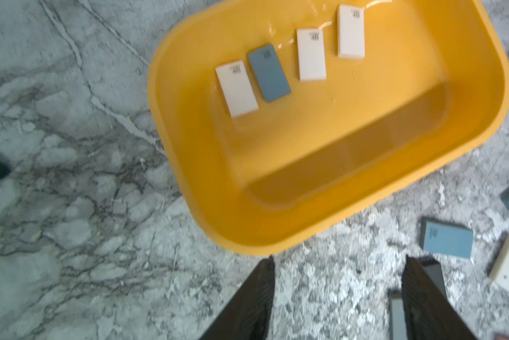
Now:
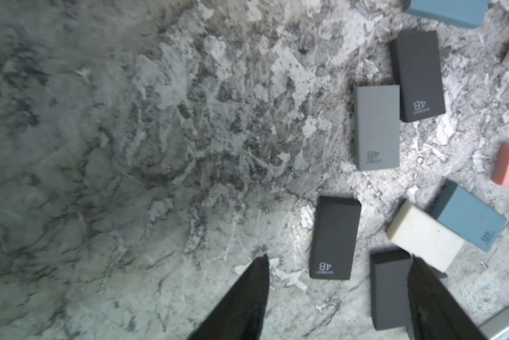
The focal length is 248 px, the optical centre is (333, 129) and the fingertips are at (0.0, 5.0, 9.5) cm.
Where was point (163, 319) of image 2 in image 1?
out of view
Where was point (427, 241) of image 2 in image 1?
out of view
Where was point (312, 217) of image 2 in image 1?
out of view
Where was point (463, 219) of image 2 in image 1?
out of view
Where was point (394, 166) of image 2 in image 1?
out of view
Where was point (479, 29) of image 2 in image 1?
[469, 257]
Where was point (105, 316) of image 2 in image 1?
out of view
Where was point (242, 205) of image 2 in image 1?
out of view
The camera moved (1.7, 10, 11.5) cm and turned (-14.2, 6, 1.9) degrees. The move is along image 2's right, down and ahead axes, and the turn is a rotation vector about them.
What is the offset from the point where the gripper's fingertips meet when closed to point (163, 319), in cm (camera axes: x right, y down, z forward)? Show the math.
Same point in image 1: out of view, so can't triangulate
Depth ≈ 14.3 cm
Right of the camera ≈ -9.9 cm
Down from the camera ≈ 10.3 cm
From the fingertips = (right, down, depth) − fingertips = (-9.9, 10.3, 14.3) − (0.0, 5.0, 9.5) = (-9.9, 5.3, 4.8) cm
Between the fingers? no
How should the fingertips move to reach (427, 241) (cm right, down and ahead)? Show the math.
Same point in image 1: out of view, so can't triangulate
Depth ≈ 15.1 cm
Right of the camera ≈ 5.7 cm
Down from the camera ≈ 6.4 cm
From the fingertips = (right, down, depth) − fingertips = (5.7, 6.4, 15.1) − (0.0, 5.0, 9.5) = (5.7, 1.4, 5.6) cm
Between the fingers? no
